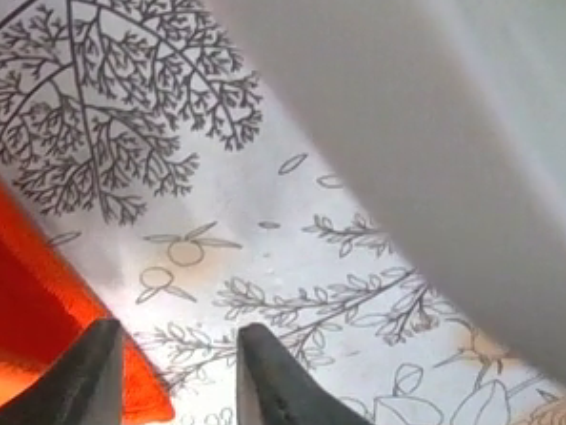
<question>please estimate depth for the spot at x=399, y=366
Report lengths in mm. Format: JSON</question>
<answer>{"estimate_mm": 178}</answer>
<question>How much larger is the depth of the spot at x=2, y=345 than that of the spot at x=100, y=416? Report lengths in mm. Format: JSON</question>
<answer>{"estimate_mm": 31}</answer>
<question>Between the spot at x=168, y=191 and the spot at x=132, y=21, which is further from where the shot was taken? Format: JSON</question>
<answer>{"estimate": "spot at x=168, y=191"}</answer>
<question>Distance of the spot at x=40, y=340 from the lens? Report lengths in mm. Format: JSON</question>
<answer>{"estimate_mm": 147}</answer>
<question>How far away does the spot at x=16, y=4 sit from the point where this was shot? Report lengths in mm. Format: JSON</question>
<answer>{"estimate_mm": 121}</answer>
<question>How far are the spot at x=40, y=340 and the spot at x=399, y=366 from each other? Report lengths in mm. Format: JSON</question>
<answer>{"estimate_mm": 76}</answer>
